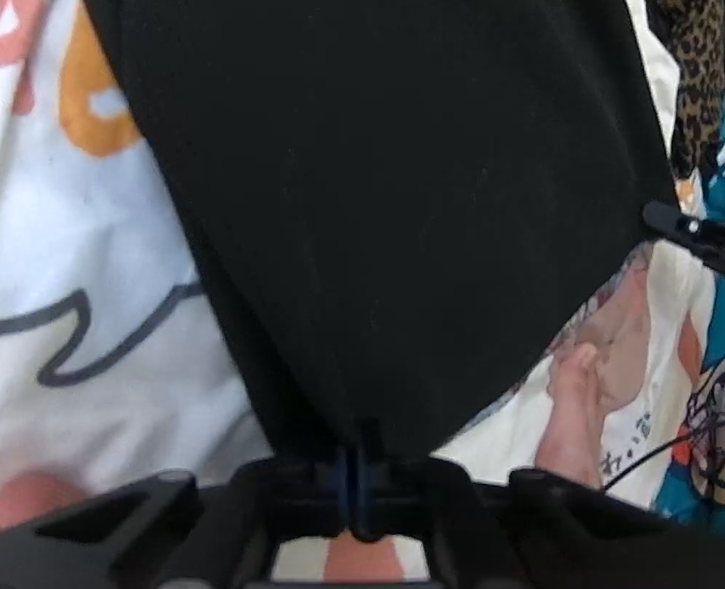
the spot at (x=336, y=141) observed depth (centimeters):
15.2
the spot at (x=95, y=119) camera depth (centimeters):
11.4
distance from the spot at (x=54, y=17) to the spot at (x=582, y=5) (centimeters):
26.5
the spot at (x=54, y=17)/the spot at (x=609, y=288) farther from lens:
spot at (x=609, y=288)
